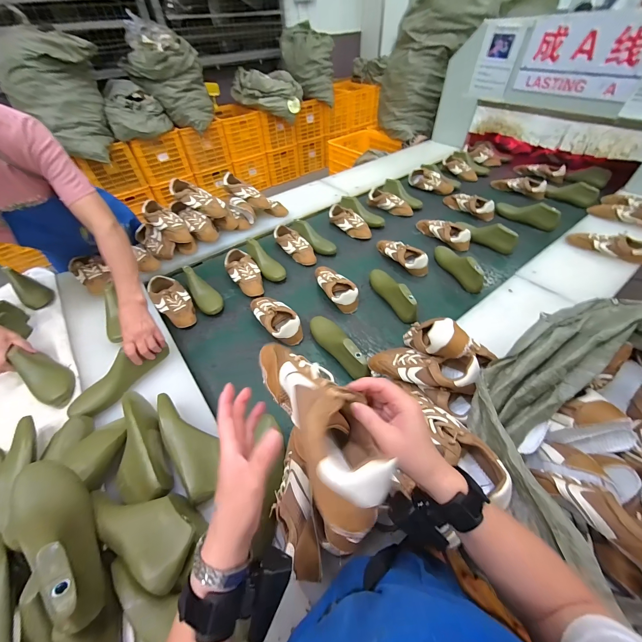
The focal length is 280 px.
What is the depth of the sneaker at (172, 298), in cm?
92.0
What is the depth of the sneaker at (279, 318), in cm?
86.4
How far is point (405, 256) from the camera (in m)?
1.016
